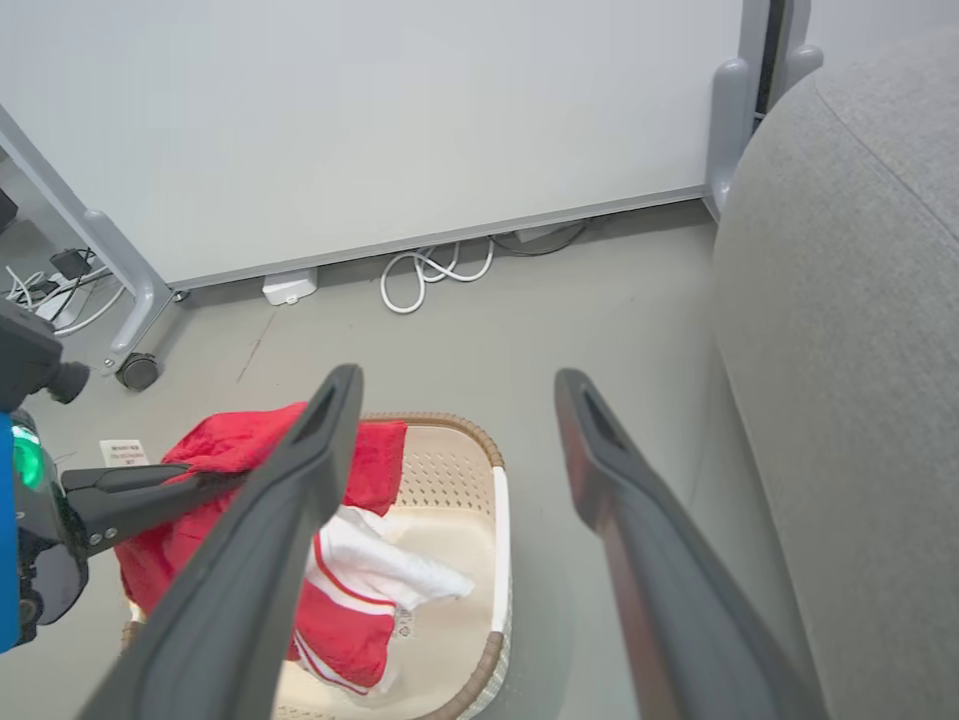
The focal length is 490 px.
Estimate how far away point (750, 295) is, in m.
0.35
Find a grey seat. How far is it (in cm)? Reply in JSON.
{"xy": [913, 236], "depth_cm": 20.9}
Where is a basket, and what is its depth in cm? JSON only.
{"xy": [448, 516], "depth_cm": 51.8}
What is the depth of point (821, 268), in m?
0.26
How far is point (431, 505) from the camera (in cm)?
51.8
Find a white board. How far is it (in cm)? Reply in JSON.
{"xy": [279, 131], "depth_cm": 66.2}
